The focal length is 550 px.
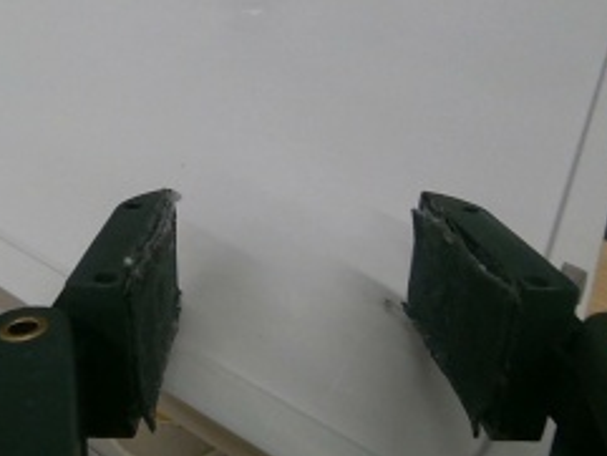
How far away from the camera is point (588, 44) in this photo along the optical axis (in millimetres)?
188

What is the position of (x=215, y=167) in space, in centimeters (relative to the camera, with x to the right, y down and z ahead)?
(-2.3, -1.5, 13.9)

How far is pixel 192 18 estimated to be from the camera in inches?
7.39

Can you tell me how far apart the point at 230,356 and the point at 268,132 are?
6.9 cm

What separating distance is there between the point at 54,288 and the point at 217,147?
0.187 feet

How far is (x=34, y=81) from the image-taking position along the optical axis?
0.16m

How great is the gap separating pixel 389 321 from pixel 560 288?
0.03 meters

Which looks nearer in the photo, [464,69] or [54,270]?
[54,270]

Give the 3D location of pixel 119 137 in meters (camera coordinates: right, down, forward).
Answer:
(-0.050, -0.025, 0.144)

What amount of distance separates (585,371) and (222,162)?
0.315ft

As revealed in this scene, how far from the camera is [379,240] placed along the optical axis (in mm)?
126

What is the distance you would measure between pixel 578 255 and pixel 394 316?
0.166 ft

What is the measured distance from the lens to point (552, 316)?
7.1cm

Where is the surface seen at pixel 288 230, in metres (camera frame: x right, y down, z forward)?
(-0.004, 0.001, 0.126)

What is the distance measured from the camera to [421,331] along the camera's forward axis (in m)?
0.09

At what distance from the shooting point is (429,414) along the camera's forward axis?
9.3cm

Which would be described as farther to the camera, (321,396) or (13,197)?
(13,197)

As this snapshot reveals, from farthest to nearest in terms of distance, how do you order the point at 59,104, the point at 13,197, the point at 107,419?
the point at 59,104 → the point at 13,197 → the point at 107,419

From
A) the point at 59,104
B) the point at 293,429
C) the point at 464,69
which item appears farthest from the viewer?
the point at 464,69

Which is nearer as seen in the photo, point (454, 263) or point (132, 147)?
point (454, 263)

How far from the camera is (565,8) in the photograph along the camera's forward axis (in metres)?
0.20

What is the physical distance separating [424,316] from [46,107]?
0.12 meters

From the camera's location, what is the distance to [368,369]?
0.10 m
